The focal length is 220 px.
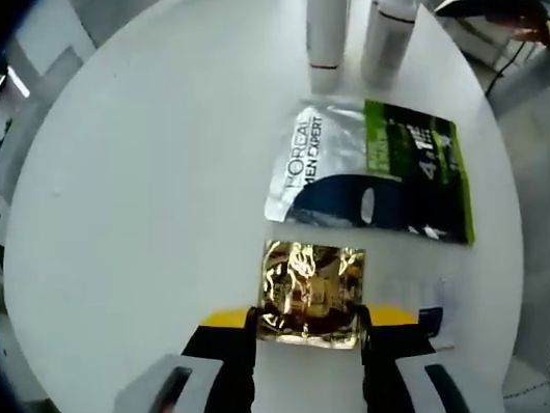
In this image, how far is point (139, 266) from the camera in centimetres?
14.8

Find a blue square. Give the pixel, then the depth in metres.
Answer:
(432, 321), 0.105 metres

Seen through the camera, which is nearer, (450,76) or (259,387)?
(259,387)

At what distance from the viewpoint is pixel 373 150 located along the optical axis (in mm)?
147

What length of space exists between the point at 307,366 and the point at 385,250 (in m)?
0.091

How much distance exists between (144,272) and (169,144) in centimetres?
11.3

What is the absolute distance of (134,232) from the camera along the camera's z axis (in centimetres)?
15.8

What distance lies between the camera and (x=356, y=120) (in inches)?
6.30

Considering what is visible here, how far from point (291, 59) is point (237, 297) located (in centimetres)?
23.3

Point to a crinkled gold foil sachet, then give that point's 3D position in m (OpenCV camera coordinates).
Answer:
(309,291), at (0.020, 0.050, 0.122)

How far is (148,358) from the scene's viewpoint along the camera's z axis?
0.122m

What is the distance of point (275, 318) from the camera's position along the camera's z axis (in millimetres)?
118

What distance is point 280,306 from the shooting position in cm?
12.1

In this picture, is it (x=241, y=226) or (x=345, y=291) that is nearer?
(x=345, y=291)

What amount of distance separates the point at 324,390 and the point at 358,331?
5.0cm

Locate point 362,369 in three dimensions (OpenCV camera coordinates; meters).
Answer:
(0.053, 0.105, 0.103)

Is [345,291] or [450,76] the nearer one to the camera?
[345,291]

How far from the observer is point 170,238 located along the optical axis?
151mm

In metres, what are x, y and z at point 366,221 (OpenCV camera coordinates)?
(0.059, 0.010, 0.132)
